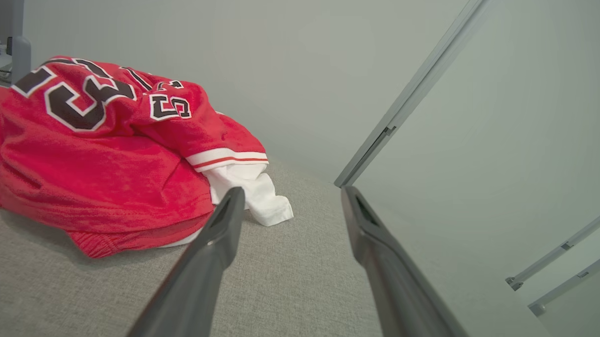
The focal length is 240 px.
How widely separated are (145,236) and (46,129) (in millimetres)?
106

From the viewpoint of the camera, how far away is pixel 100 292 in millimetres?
159

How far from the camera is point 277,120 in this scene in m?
0.744

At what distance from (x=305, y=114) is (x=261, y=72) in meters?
0.172

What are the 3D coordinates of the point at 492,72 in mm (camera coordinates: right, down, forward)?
(558, -282, 694)

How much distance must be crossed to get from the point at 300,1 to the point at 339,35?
12.6cm

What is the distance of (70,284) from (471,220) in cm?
116.5

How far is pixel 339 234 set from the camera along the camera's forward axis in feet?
1.154

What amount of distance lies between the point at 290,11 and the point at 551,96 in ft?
2.715

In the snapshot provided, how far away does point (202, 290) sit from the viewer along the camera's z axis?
0.065 m

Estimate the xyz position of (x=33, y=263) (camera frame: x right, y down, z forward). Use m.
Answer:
(-0.181, 0.064, 0.151)

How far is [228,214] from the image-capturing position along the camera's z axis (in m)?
0.086

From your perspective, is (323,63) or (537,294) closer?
(323,63)

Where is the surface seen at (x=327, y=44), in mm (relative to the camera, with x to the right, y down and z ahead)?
(72, -329, 650)

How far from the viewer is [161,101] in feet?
0.709

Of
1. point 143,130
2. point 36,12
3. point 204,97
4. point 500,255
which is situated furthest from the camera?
point 500,255

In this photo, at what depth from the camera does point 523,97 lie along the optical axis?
0.725 m

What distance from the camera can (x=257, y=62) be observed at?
2.188 ft

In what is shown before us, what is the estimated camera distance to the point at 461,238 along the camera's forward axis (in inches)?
38.92

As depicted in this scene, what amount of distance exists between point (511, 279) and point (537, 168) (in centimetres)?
61.3

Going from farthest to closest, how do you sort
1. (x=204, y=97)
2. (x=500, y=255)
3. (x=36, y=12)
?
(x=500, y=255) > (x=36, y=12) > (x=204, y=97)

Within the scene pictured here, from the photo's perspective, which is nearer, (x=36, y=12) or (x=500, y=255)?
(x=36, y=12)

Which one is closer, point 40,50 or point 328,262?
point 328,262
